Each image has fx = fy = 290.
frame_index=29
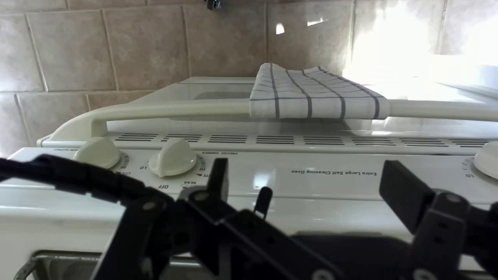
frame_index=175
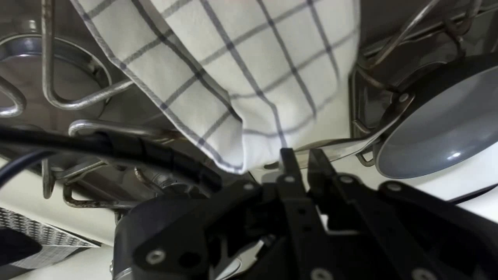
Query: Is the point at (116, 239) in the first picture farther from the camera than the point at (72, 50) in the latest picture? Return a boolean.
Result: false
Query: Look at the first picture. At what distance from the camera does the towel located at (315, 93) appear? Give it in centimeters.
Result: 36.6
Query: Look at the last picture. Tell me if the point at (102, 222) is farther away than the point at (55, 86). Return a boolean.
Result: true
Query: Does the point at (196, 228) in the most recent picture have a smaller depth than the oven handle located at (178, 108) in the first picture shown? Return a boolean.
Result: true
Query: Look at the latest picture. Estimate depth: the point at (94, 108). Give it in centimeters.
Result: 29.0
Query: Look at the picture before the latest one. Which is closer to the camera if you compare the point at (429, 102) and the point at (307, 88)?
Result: point at (429, 102)
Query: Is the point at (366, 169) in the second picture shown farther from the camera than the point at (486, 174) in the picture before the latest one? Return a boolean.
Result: true
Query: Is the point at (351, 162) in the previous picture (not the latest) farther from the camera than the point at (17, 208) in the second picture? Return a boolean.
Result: false
